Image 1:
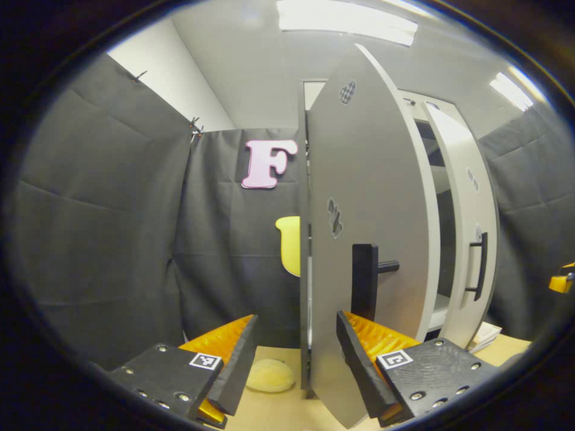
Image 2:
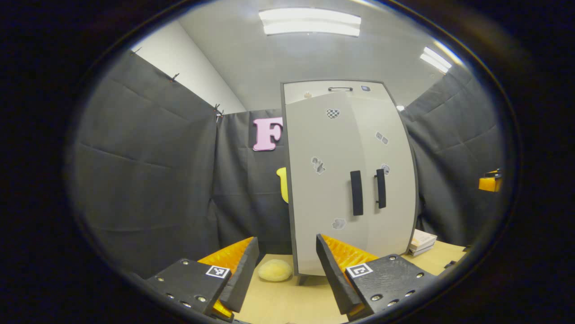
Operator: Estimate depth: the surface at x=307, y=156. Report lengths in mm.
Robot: ~245 millimetres
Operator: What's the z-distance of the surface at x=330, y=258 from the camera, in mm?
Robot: ~80 millimetres
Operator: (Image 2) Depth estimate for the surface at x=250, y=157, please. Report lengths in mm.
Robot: ~508 millimetres
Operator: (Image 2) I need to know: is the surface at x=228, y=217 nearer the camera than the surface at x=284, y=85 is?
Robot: Nope
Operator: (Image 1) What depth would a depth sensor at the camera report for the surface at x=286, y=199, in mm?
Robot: ~445 millimetres
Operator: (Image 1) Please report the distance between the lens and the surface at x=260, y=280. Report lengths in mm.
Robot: ~412 millimetres
